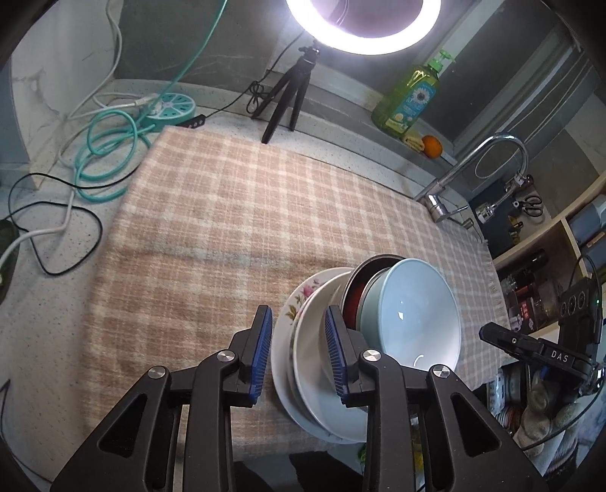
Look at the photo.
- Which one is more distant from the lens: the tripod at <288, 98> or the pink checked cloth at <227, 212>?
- The tripod
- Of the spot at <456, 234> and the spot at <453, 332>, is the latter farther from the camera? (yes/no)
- No
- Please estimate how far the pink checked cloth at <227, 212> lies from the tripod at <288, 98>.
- Approximately 256 millimetres
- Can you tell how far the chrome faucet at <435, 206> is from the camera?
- Approximately 477 millimetres
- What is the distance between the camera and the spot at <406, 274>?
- Approximately 168 millimetres
